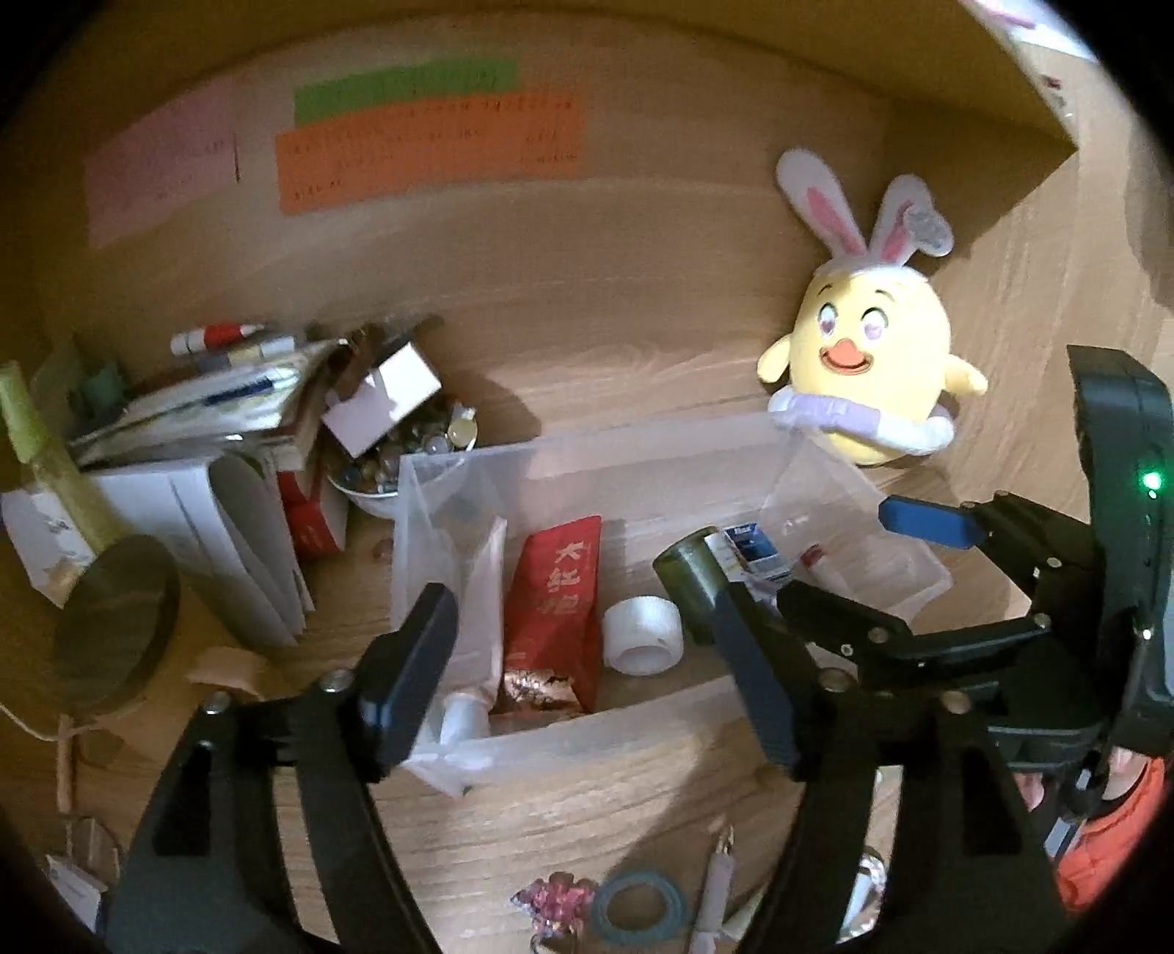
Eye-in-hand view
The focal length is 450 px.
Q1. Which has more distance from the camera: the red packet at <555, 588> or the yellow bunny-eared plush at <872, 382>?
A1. That would be the yellow bunny-eared plush.

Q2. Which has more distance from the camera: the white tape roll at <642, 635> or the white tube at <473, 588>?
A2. That would be the white tube.

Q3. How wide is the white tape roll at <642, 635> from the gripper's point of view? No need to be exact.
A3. 4 centimetres, roughly.

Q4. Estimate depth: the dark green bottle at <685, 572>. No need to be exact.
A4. 21 centimetres.

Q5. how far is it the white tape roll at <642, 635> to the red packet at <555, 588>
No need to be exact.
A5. 6 centimetres

